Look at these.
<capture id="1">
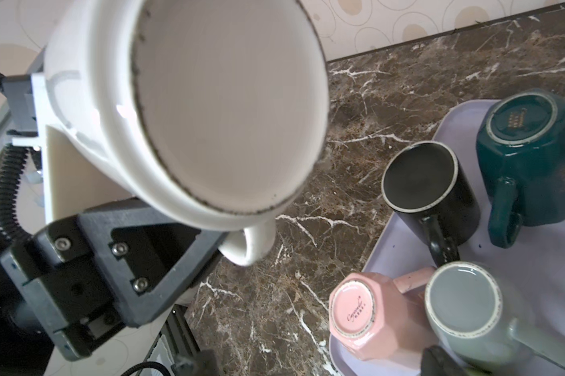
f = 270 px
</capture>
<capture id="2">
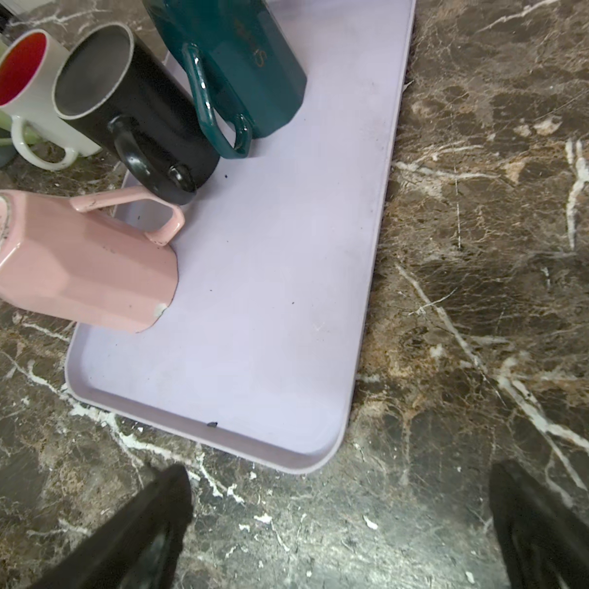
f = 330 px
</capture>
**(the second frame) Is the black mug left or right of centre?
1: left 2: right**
1

